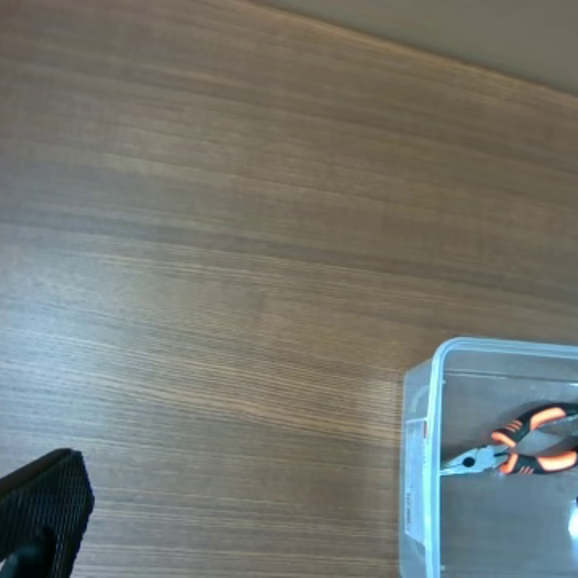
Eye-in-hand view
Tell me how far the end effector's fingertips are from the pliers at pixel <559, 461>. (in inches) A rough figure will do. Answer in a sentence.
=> Right now, the pliers at pixel <559, 461> is 15 inches from the gripper tips.
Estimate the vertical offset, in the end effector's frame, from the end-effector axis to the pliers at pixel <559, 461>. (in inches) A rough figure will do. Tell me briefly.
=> Move 10 inches down.
